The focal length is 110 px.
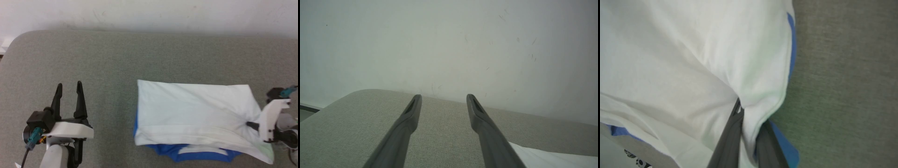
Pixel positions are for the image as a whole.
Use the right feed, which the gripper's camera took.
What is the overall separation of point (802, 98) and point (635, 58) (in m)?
0.207

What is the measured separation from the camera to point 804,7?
91 millimetres

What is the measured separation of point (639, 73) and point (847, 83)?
0.227 meters

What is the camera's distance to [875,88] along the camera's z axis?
85mm

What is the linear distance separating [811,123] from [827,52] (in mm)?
59

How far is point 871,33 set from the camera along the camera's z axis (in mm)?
83

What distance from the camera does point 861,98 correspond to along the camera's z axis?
0.087 m

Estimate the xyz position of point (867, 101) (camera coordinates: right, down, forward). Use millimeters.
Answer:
(94, 14, 87)

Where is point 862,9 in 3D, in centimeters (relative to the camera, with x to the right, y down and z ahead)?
(8.8, -5.7, 8.3)

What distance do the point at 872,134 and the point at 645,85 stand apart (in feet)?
0.789

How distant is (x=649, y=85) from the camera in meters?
0.143

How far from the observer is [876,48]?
0.083 meters

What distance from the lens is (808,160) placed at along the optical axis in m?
0.100

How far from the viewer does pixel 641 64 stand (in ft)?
0.490

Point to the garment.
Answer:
[681, 58]
